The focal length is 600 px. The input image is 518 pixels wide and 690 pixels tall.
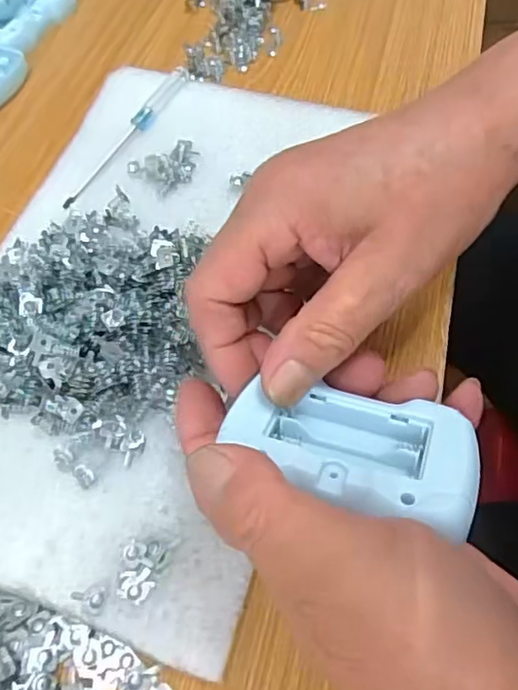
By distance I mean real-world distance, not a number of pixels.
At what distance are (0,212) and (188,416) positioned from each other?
0.21 m

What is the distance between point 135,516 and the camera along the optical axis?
260mm

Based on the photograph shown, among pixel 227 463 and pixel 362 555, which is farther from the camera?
pixel 227 463

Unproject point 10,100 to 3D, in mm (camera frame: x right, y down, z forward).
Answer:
(-170, -169, 412)

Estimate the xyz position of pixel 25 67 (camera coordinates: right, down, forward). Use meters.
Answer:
(-0.164, -0.196, 0.418)

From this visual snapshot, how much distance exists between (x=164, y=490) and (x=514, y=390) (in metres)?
0.41

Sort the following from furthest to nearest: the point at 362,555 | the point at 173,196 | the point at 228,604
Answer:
the point at 173,196 > the point at 228,604 > the point at 362,555

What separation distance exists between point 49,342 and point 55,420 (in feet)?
0.12

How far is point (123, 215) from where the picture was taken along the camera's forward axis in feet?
1.11

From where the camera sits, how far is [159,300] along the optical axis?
286mm

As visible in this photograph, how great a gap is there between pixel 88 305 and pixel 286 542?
0.16 metres

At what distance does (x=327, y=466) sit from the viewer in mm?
198

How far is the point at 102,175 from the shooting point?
0.35m

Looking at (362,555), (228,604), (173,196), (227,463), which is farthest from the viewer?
(173,196)

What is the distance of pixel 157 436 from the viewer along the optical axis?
0.900 feet

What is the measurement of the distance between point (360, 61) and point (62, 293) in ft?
0.88

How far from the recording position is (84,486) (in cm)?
26.8

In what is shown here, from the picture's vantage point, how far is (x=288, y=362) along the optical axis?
0.669ft

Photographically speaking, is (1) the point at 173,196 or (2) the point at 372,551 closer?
(2) the point at 372,551

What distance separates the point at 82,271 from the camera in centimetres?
30.4

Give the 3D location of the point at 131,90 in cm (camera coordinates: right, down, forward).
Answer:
(-8.3, -16.6, 38.4)

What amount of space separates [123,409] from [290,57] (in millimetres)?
282
